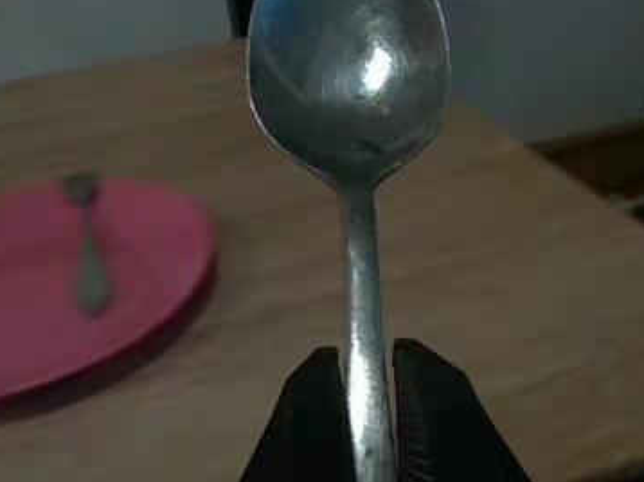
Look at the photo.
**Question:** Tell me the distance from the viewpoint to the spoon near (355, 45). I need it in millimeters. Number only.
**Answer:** 127

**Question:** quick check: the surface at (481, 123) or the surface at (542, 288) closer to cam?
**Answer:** surface at (542, 288)

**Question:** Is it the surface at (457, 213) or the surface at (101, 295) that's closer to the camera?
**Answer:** surface at (101, 295)

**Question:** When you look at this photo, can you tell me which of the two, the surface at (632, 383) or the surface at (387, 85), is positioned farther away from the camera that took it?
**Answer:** surface at (632, 383)

